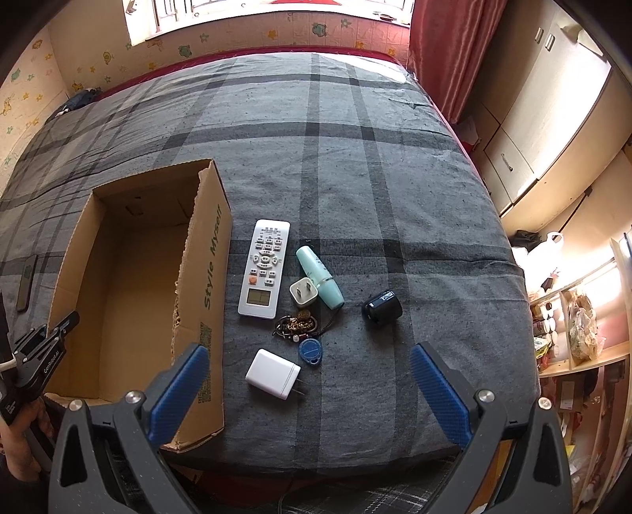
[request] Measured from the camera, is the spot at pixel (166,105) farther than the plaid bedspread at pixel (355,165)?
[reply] yes
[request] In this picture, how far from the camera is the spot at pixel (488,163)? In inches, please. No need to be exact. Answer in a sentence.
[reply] The camera is separated from the spot at pixel (488,163) by 36 inches.
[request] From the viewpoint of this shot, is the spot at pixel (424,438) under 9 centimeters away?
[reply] no
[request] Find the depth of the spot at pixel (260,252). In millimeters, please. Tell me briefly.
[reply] The depth of the spot at pixel (260,252) is 304 millimeters.
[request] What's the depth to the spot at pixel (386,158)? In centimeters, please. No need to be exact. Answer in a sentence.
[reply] In this image, the depth of the spot at pixel (386,158) is roughly 41 centimeters.
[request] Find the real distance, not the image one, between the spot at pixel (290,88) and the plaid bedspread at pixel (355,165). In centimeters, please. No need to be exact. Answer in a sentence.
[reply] Taking depth into account, the spot at pixel (290,88) and the plaid bedspread at pixel (355,165) are 36 centimeters apart.
